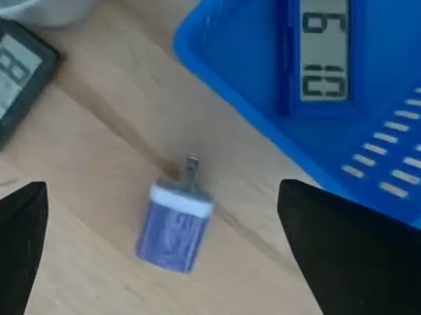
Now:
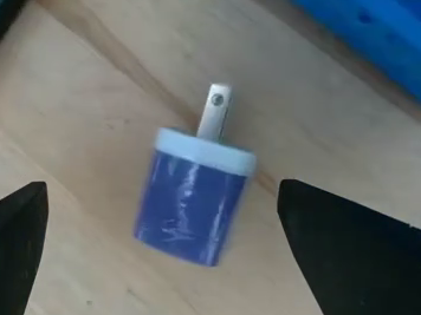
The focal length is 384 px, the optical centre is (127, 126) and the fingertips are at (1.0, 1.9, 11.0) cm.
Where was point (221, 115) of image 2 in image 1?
[194, 177]
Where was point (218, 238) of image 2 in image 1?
[191, 255]
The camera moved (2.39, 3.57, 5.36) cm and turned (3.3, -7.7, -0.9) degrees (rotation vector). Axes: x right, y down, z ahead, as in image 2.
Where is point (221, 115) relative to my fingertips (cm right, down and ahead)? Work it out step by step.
Same point in image 1: (194, 177)
Lens distortion: small
With the camera's turn undone = (194, 177) rotated by (-3.3, 7.7, 0.9) degrees = (249, 203)
Disparity in y = 203 - 115 = 88 px
Pixels from centre = 203 - 126 = 77 px
Depth = (focal length * move down - pixels from centre * move ahead) / disparity = (384 * 3.57 - 77 * 5.36) / 88 = (1370.88 - 412.72) / 88 = 958.16 / 88 = 10.9 cm
Right of the camera = (x - centre x) * depth / focal length = (221 - 127) * 10.9 / 384 = 2.7 cm
Down from the camera = (y - centre y) * depth / focal length = (115 - 126) * 10.9 / 384 = -0.3 cm
From the fingertips = (right, down, depth) - fingertips = (2.7, -0.3, 10.9) - (1.0, 1.9, 11.0) = (1.7, -2.2, -0.1) cm
Between the fingers? no
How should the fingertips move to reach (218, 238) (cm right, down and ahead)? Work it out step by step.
Same point in image 1: (191, 255)
Lens distortion: small
With the camera's turn undone = (191, 255) rotated by (-3.3, 7.7, 0.9) degrees = (245, 286)
Disparity in y = 286 - 238 = 48 px
Pixels from centre = 286 - 126 = 160 px
Depth = (focal length * move down - pixels from centre * move ahead) / disparity = (384 * 3.57 - 160 * 5.36) / 48 = (1370.88 - 857.6) / 48 = 513.28 / 48 = 10.7 cm
Right of the camera = (x - centre x) * depth / focal length = (218 - 127) * 10.7 / 384 = 2.5 cm
Down from the camera = (y - centre y) * depth / focal length = (238 - 126) * 10.7 / 384 = 3.1 cm
From the fingertips = (right, down, depth) - fingertips = (2.5, 3.1, 10.7) - (1.0, 1.9, 11.0) = (1.5, 1.2, -0.3) cm
Between the fingers? maybe
